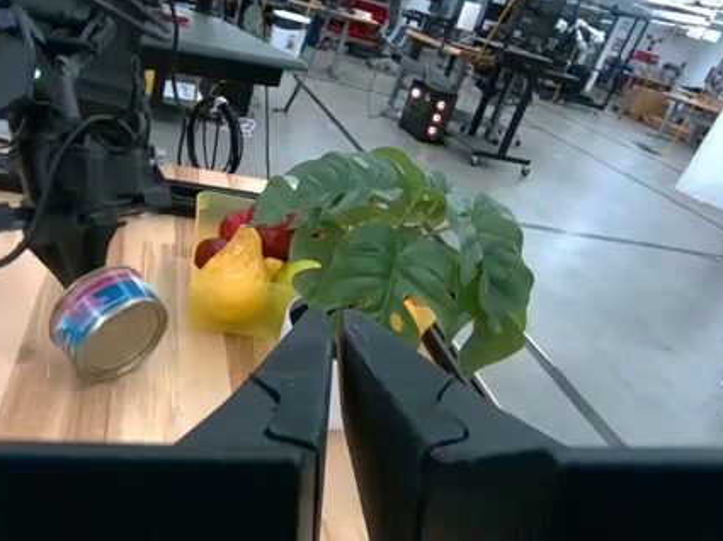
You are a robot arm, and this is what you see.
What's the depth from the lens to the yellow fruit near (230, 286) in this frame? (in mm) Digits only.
521
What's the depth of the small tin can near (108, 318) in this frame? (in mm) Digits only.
407
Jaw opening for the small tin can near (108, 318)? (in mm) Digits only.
77
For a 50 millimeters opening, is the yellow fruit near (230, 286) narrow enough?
no
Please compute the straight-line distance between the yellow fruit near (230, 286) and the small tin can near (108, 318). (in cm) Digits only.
14.0
